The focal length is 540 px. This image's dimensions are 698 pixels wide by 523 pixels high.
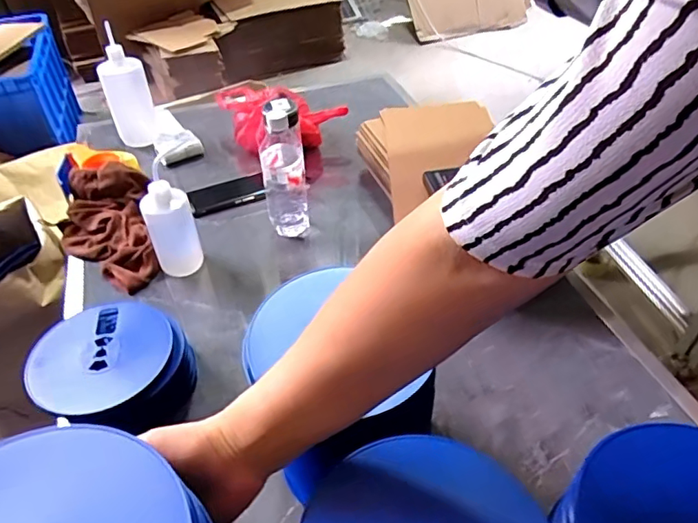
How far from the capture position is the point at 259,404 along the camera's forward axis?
1.216ft

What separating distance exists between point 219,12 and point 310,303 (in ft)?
7.17

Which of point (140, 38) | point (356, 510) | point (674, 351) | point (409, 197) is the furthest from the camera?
point (140, 38)

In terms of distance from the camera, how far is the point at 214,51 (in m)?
2.14

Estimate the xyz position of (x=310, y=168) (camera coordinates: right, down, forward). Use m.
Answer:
(-0.080, -0.192, 1.102)

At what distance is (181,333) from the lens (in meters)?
0.71

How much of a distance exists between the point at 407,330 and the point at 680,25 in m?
0.20

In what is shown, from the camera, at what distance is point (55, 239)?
0.97 m

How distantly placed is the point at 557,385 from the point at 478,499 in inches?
15.17

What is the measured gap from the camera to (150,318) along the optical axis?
2.368ft

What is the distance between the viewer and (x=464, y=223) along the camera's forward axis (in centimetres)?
28.7

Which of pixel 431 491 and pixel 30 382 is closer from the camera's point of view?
pixel 431 491

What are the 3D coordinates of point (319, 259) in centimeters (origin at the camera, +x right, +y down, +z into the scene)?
(-5.3, -0.3, 96.2)

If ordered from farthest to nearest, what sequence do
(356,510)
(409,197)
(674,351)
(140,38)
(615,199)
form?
(140,38) > (674,351) > (409,197) > (356,510) > (615,199)

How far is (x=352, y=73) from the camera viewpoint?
2.58 m

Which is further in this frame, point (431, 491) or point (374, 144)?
point (374, 144)

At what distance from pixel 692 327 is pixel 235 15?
2.09m

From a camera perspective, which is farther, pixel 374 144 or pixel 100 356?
pixel 374 144

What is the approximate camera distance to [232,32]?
2224 mm

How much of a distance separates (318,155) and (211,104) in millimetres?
391

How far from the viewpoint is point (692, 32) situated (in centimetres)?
19.1

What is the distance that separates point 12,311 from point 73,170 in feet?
1.00

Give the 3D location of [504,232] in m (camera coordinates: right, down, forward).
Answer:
(0.079, -0.015, 0.271)
